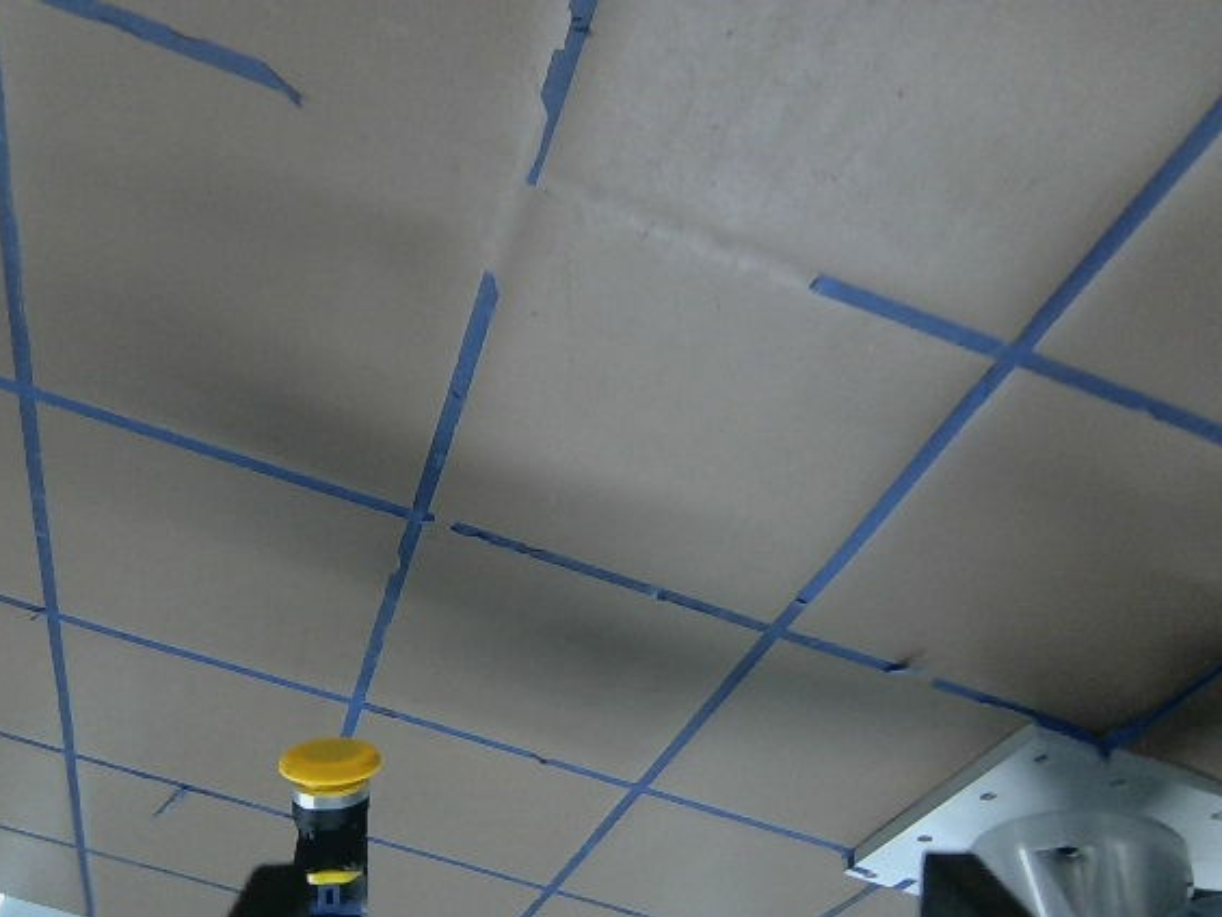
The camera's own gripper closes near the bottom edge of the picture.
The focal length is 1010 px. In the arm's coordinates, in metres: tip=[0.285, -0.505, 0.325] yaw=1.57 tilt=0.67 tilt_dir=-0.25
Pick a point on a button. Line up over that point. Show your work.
Button: at (331, 764)
Going straight down, the gripper lands at: (718, 85)
Gap right in the image: about -0.147 m
Gap up in the image: about -0.263 m
Image right, in the arm's axes = (cos(yaw), sin(yaw)) = (cos(1.57), sin(1.57)) = (0.001, 1.000)
Image up, in the arm's axes = (-sin(yaw), cos(yaw)) = (-1.000, 0.001)
Move = gap right * image right + gap up * image up = -0.147 * (0.001, 1.000) + (-0.263) * (-1.000, 0.001) = (0.263, -0.147) m
New position = tip + move = (0.285, -0.505) + (0.263, -0.147) = (0.548, -0.652) m
Distance to move = sqrt(0.263^2 + (-0.147)^2) = 0.301 m
Lined up before moving (within 0.02 m)? 0.301 >= 0.02, so no
